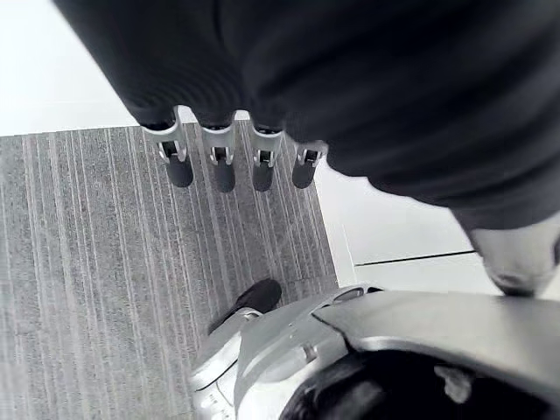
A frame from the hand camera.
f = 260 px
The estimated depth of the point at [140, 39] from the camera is 6 cm.
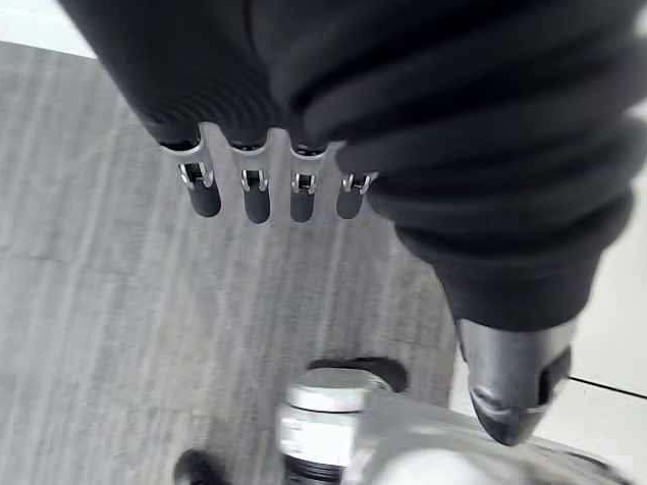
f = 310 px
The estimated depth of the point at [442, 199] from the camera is 7 cm.
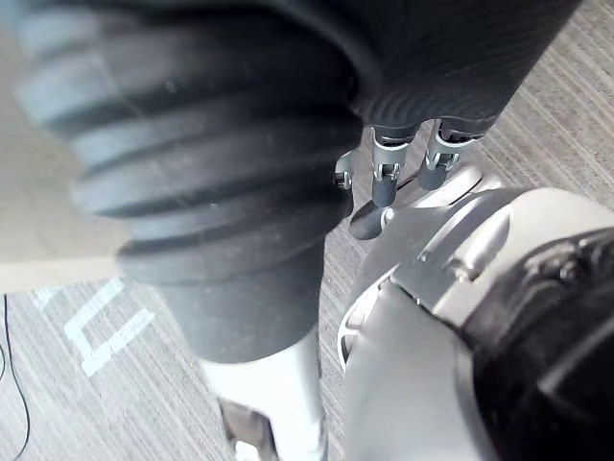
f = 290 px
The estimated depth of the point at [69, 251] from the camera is 26 cm.
